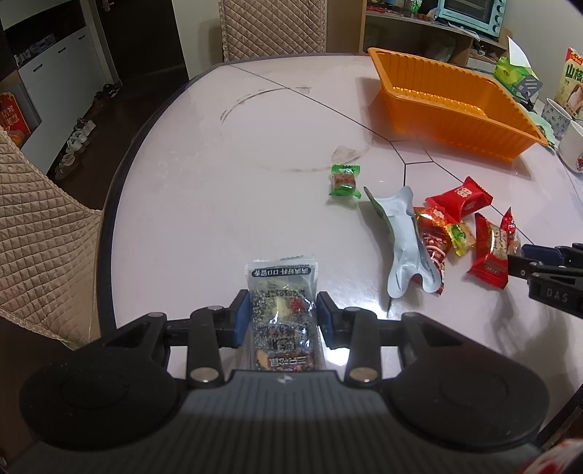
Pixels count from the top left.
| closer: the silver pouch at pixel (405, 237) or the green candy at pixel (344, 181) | the silver pouch |
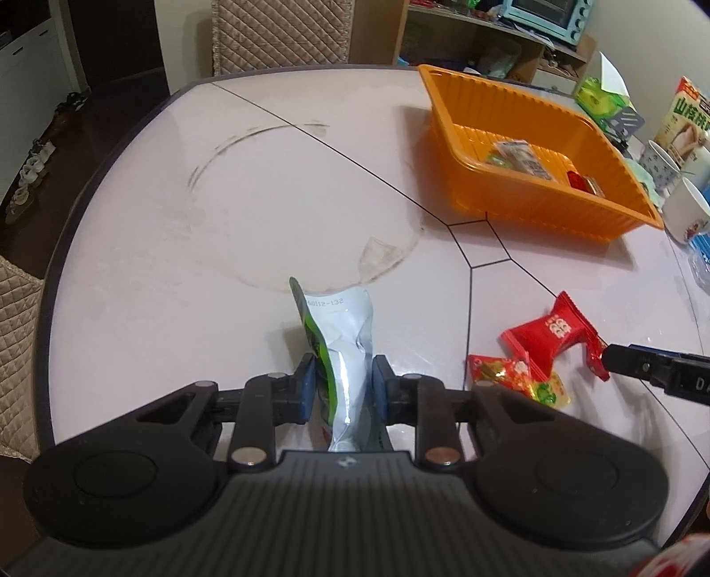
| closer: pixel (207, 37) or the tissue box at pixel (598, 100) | the tissue box at pixel (598, 100) |
